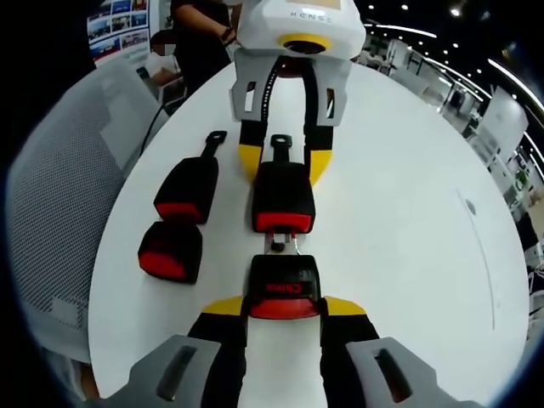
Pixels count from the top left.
Input: For this image, determine the depth of the spot at pixel <255, 347>. Give it in cm.
Output: 11.0 cm
Input: distance camera the spot at pixel <354, 130>
Give it in cm.
Output: 28.5 cm
Input: Need the farther of the spot at pixel <382, 314> and the spot at pixel <225, 131> from the camera.
Output: the spot at pixel <225, 131>
Input: From where this photo was taken, how far away is the spot at pixel <178, 279>? Give it in cm.
Output: 12.0 cm
Input: Please report the distance between the lens and the spot at pixel <131, 263>. Give it in cm.
Output: 13.3 cm
Input: does the camera sit more than 10 cm from the spot at pixel <221, 216>
Write 1 for yes and 0 for no.
Output: 1
